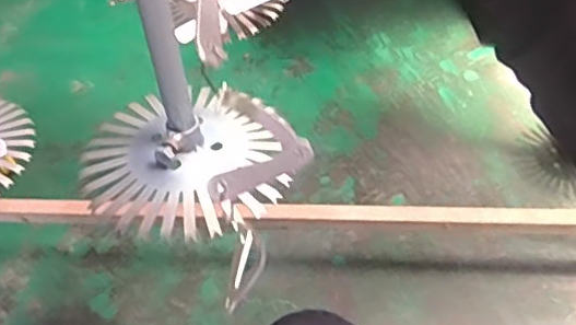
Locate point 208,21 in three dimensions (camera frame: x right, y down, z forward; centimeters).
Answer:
(-4.5, -8.0, 36.6)

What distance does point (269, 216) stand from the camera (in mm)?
1063

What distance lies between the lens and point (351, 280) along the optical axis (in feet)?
3.820

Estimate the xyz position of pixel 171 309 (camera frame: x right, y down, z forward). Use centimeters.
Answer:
(-20.9, 26.2, 117.1)

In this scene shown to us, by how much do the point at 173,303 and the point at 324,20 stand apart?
89.6 cm

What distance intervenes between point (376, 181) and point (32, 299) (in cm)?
69.4

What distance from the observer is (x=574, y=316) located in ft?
3.149

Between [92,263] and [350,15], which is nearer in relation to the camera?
[92,263]

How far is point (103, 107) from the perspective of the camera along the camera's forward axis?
1.538 metres

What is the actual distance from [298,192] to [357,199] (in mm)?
120

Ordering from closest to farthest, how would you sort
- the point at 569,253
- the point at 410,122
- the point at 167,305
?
the point at 569,253
the point at 167,305
the point at 410,122

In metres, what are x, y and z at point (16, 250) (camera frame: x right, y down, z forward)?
(-0.532, 0.171, 1.294)

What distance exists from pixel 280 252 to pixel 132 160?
636 millimetres

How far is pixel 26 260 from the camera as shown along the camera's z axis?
1.275 metres

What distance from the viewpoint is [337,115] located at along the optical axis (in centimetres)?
145.0

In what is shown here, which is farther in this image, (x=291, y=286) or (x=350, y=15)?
(x=350, y=15)

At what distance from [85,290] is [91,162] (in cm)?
65.5

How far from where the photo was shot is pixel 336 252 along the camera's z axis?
1.234m

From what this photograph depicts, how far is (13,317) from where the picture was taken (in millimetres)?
1190

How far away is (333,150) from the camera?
4.535ft

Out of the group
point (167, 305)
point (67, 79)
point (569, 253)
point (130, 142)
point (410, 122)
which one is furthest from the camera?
point (67, 79)

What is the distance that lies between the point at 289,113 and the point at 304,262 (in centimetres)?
37.6

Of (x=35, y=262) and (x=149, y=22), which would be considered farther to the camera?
(x=35, y=262)
